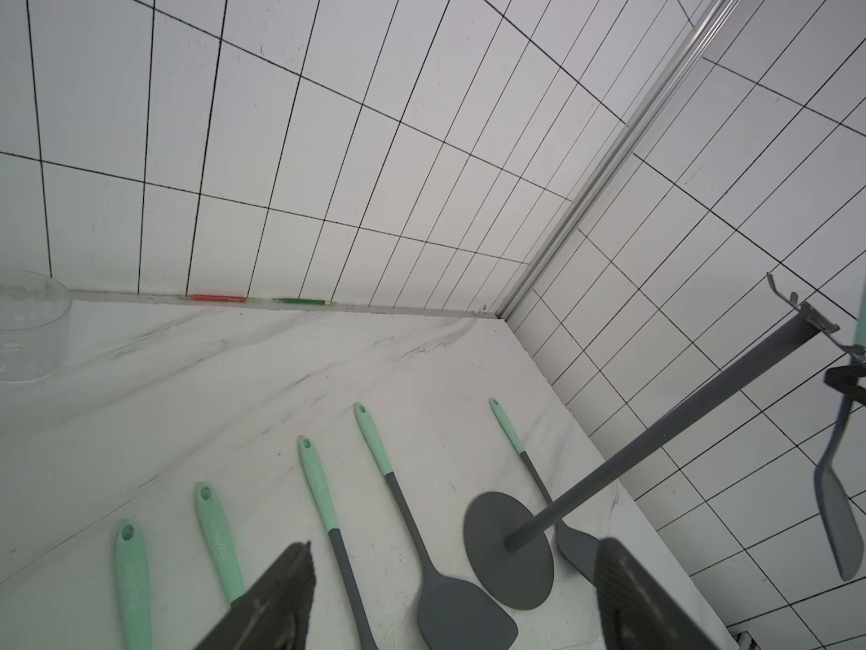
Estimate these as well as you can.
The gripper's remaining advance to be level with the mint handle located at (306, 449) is 28 cm.
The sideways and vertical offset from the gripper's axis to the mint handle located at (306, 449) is 16 cm to the left and 22 cm down.
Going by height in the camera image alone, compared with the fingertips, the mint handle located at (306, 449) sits higher.
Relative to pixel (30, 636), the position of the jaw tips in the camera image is higher.
